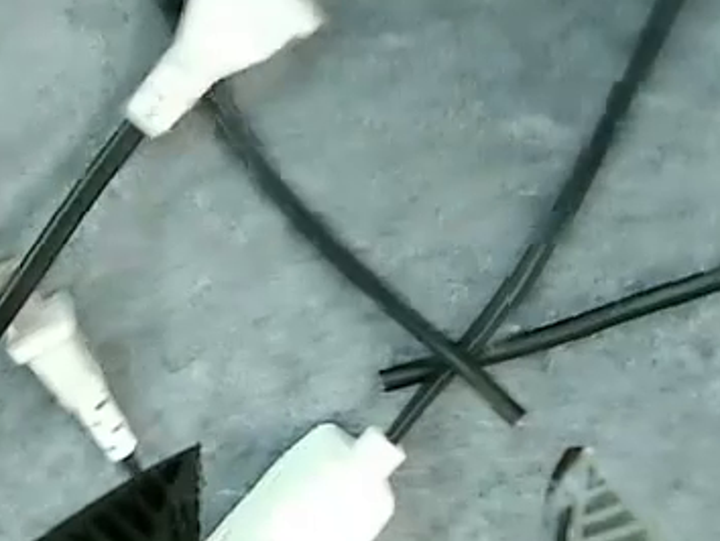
The 3D distance between the surface at (35,452) and the surface at (277,125) comes to 98 millimetres.
The surface at (194,241) appears at a camera distance of 199 millimetres.
The distance between the camera and the surface at (98,59) comes out to 185 millimetres.
